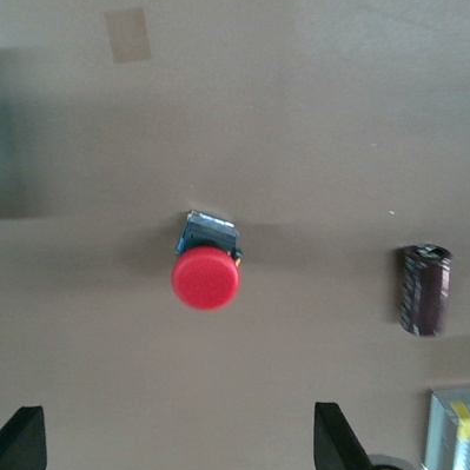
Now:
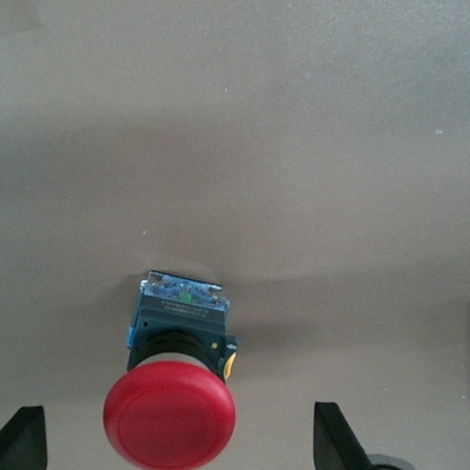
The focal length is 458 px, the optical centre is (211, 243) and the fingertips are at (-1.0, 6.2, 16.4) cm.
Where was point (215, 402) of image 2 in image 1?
[231, 272]
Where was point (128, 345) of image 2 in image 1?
[179, 249]
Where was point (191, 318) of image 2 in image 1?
[217, 237]
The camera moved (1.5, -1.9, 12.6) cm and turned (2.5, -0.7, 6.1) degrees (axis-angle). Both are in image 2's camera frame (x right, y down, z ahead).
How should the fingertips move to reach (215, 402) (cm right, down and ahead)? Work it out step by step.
Same point in image 1: (231, 272)
Lens distortion: small
Without the rotation = (231, 272) rotated by (-2.5, 0.7, -6.1) degrees = (241, 290)
Parallax in y = 290 - 402 = -112 px
Pixels from centre = 290 - 243 = 47 px
Depth = (focal length * move down - pixels from centre * move ahead) / parallax = (458 * (-1.9) - 47 * 12.6) / (-112) = (-870.2 - 592.2) / (-112) = -1462.4 / (-112) = 13.1 cm
Right of the camera = (x - centre x) * depth / focal length = (215 - 211) * 13.1 / 458 = 0.1 cm
Down from the camera = (y - centre y) * depth / focal length = (402 - 243) * 13.1 / 458 = 4.5 cm
Offset = (right, down, depth) - fingertips = (0.1, 4.5, 13.1) - (-1.0, 6.2, 16.4) = (1.1, -1.7, -3.3) cm
Between the fingers? no
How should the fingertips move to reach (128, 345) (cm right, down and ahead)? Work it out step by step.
Same point in image 1: (179, 249)
Lens distortion: small
Without the rotation = (179, 249) rotated by (-2.5, 0.7, -6.1) degrees = (186, 272)
Parallax in y = 272 - 345 = -73 px
Pixels from centre = 272 - 243 = 29 px
Depth = (focal length * move down - pixels from centre * move ahead) / parallax = (458 * (-1.9) - 29 * 12.6) / (-73) = (-870.2 - 365.4) / (-73) = -1235.6 / (-73) = 16.9 cm
Right of the camera = (x - centre x) * depth / focal length = (128 - 211) * 16.9 / 458 = -3.1 cm
Down from the camera = (y - centre y) * depth / focal length = (345 - 243) * 16.9 / 458 = 3.8 cm
Offset = (right, down, depth) - fingertips = (-3.1, 3.8, 16.9) - (-1.0, 6.2, 16.4) = (-2.1, -2.4, 0.5) cm
Between the fingers? no
